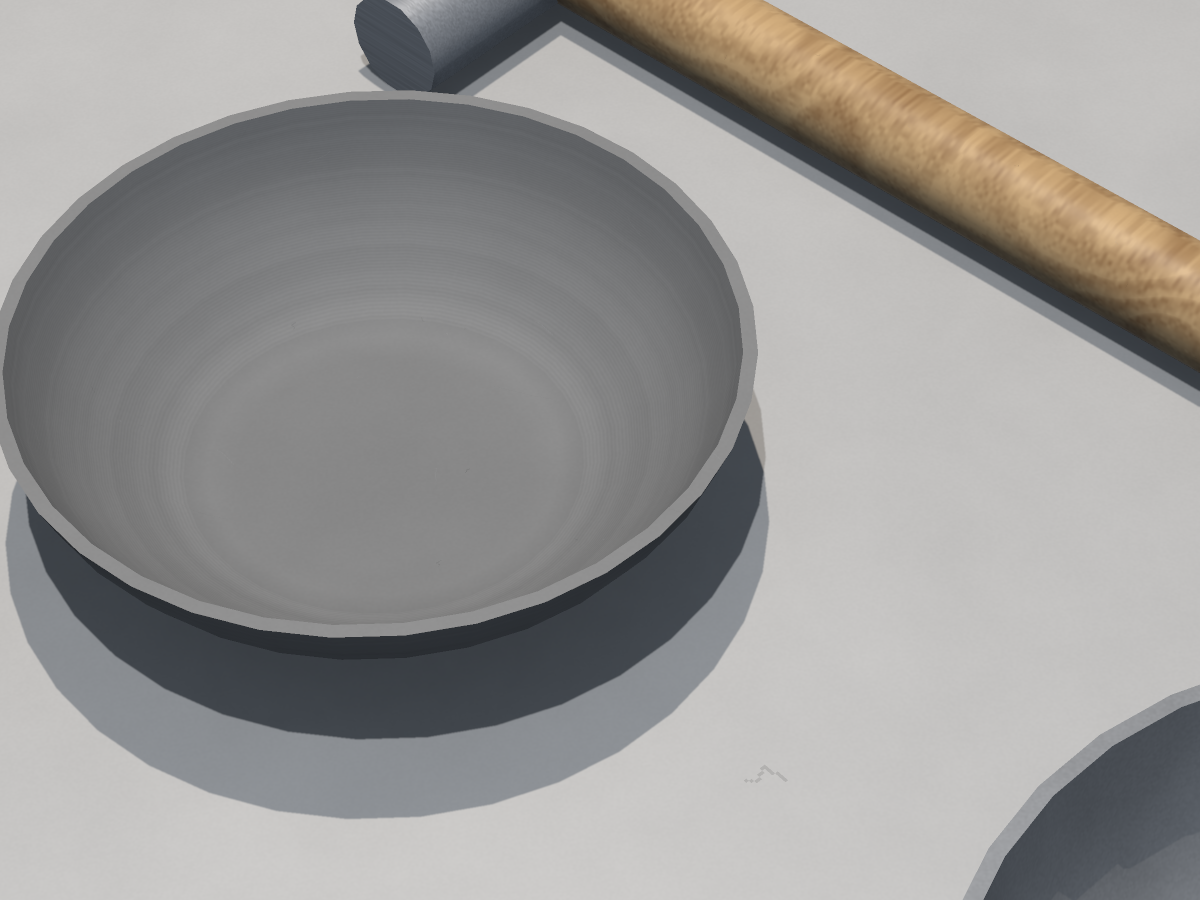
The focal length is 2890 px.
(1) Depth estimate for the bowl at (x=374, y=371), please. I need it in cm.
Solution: 62.4 cm
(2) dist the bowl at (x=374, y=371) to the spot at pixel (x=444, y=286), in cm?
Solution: 2.6 cm
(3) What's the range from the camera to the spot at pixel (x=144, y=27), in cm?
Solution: 71.0 cm
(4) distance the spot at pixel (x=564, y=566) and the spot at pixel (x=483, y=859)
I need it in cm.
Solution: 6.6 cm
